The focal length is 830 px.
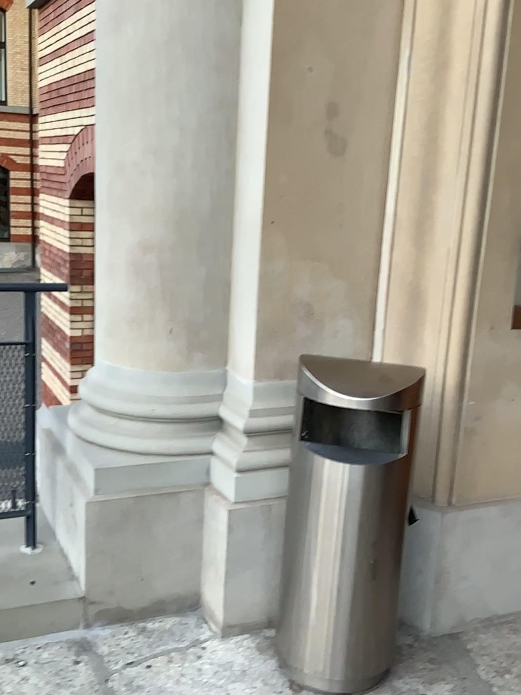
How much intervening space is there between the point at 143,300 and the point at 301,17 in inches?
43.1

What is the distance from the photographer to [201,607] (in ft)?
9.75

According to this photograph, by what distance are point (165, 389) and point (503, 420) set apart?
1221 millimetres

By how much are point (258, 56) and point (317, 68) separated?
0.22 metres

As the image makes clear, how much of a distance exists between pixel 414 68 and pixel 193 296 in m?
1.08

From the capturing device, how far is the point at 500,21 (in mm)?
2637

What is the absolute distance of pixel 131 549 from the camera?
2.93 metres

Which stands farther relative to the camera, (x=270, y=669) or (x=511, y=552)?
(x=511, y=552)

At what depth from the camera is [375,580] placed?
264 centimetres

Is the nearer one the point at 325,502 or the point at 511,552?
the point at 325,502

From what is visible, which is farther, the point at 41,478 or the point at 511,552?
the point at 41,478

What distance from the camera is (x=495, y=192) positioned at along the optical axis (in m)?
2.74

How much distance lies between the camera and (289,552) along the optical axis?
2920 millimetres

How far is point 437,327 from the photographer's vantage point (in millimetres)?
2817

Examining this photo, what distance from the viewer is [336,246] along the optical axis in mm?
2943

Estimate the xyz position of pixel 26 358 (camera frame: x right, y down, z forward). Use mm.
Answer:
(-856, 42, 3026)

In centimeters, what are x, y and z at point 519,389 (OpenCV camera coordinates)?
(92, 15, 295)

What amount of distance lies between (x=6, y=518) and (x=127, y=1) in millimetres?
1949

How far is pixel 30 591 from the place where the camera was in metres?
2.88

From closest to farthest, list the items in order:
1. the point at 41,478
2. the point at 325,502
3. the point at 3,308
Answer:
1. the point at 325,502
2. the point at 3,308
3. the point at 41,478

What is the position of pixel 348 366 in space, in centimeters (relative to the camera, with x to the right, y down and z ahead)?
(26, 6, 249)

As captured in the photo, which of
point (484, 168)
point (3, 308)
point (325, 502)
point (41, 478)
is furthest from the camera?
point (41, 478)

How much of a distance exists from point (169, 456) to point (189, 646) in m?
0.65
